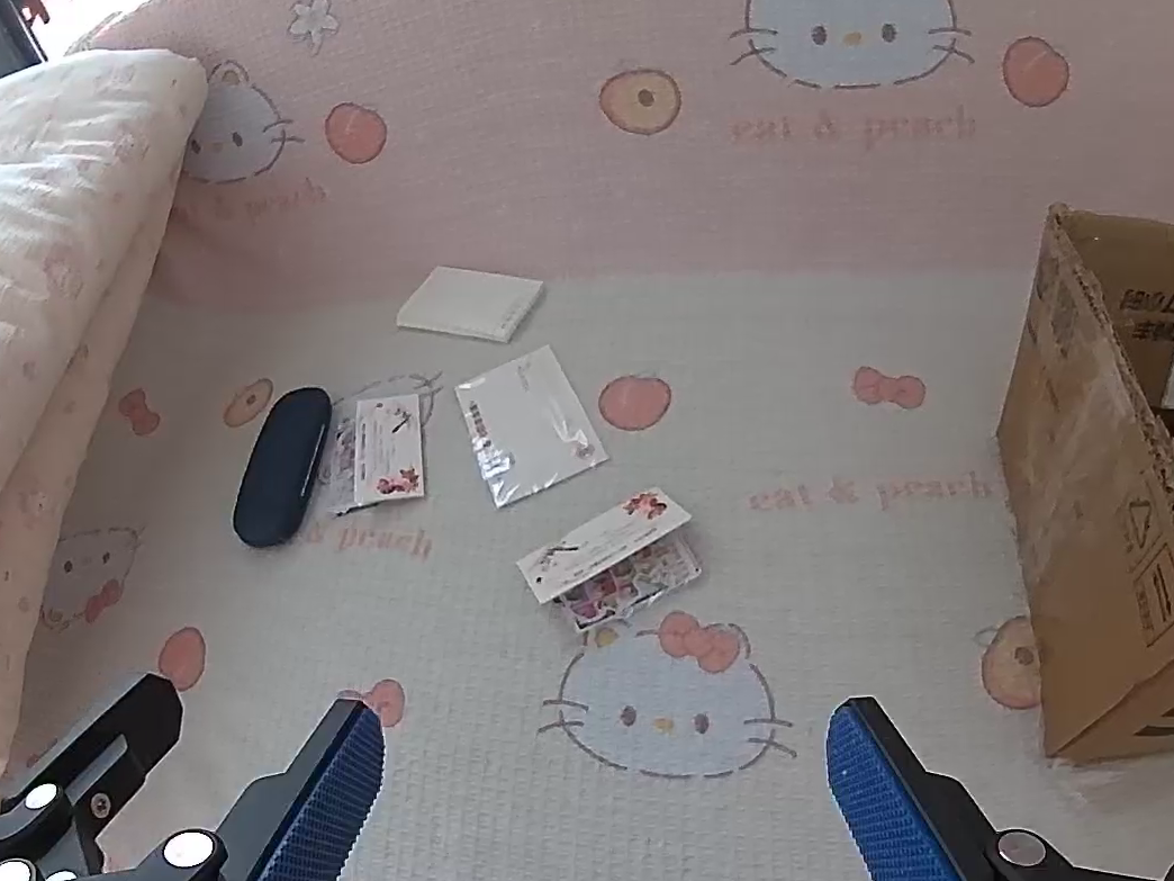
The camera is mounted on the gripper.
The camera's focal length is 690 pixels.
In reality, the sticker packets is 6.6 cm wide.
Looking at the box and the sofa cover, what sits nearer the lens is the box.
